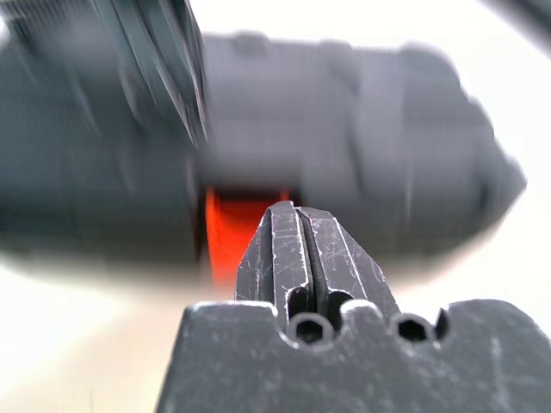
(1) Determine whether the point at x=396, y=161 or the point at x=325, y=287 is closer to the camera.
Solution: the point at x=325, y=287
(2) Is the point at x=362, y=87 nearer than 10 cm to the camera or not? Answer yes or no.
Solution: no
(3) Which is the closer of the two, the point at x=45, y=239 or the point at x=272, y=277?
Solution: the point at x=272, y=277
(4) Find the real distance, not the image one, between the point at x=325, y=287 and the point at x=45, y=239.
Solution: 11.8 cm
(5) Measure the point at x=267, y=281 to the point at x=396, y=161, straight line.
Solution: 9.4 cm
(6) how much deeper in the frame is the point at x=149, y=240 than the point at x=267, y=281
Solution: 6.2 cm
